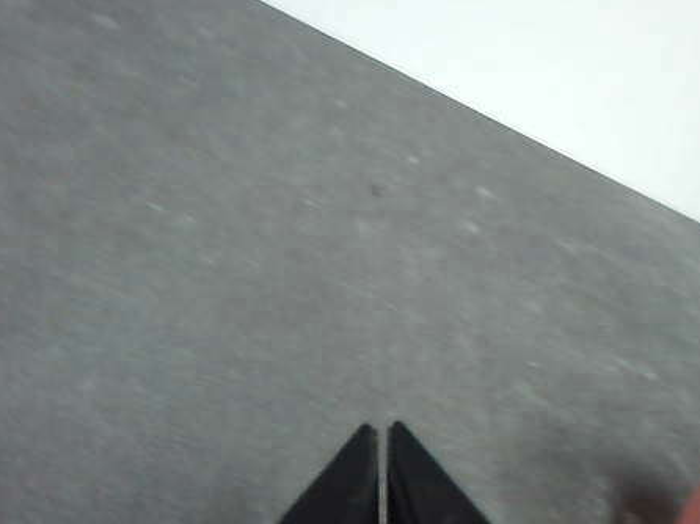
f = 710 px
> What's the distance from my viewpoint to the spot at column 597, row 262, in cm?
55 centimeters
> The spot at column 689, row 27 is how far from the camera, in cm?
66 centimeters
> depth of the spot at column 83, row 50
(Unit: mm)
443 millimeters
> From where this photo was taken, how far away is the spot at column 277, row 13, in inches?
26 inches
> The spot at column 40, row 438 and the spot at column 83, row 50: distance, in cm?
29 centimeters
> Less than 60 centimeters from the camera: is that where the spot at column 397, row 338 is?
Yes
